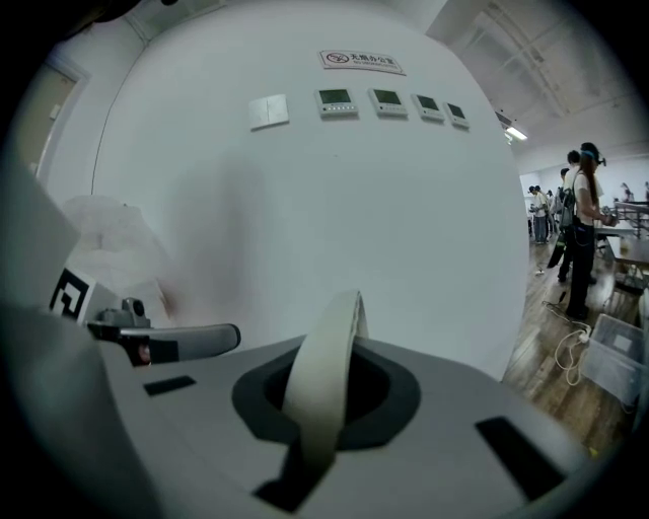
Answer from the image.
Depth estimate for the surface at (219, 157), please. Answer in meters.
~0.244 meters.

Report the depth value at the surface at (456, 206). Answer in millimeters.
~304 millimeters.

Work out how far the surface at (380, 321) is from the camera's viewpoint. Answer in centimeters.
~31.2 centimeters.

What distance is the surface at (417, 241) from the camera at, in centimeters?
~30.2 centimeters.

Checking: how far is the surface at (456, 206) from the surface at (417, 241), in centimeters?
~16.1 centimeters.

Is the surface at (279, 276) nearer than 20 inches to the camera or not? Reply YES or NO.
YES.

